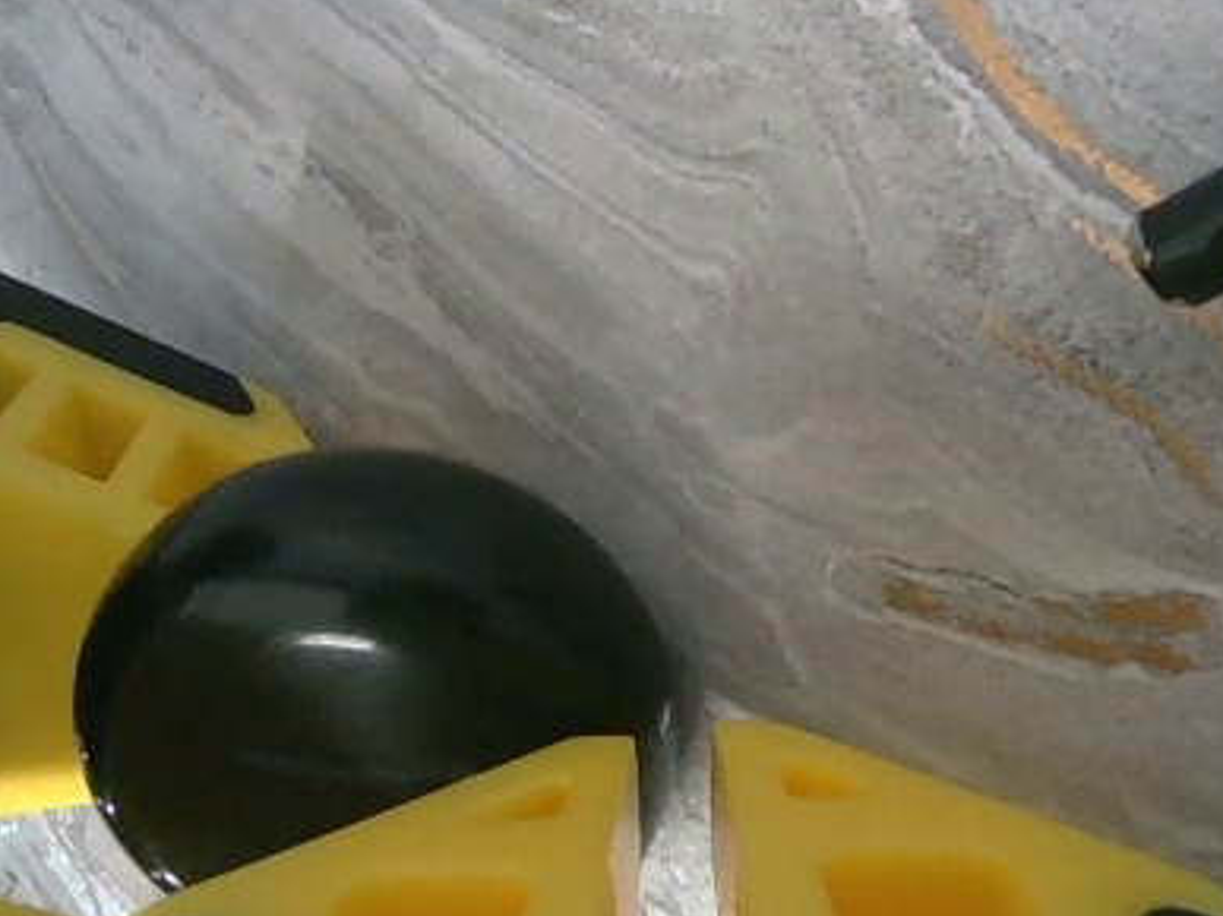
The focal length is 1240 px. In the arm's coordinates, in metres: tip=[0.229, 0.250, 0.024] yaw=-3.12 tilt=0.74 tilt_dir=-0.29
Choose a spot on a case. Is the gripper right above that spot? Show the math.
Case: pixel (355, 649)
Where the gripper would land: (761, 721)
Offset right in the image ~ -0.016 m
Offset up in the image ~ 0.012 m
Image right, in the arm's axes = (cos(yaw), sin(yaw)) = (cos(-3.12), sin(-3.12)) = (-1.000, -0.022)
Image up, in the arm's axes = (-sin(yaw), cos(yaw)) = (0.022, -1.000)
Move = offset right * image right + offset up * image up = -0.016 * (-1.000, -0.022) + 0.012 * (0.022, -1.000) = (0.016, -0.012) m
Target = tip + move = (0.229, 0.250) + (0.016, -0.012) = (0.245, 0.238) m
Distance to move = sqrt(0.016**2 + (-0.012)**2) = 0.02000 m
Lined up (within 0.02 m)? 0.02000 >= 0.02, so no
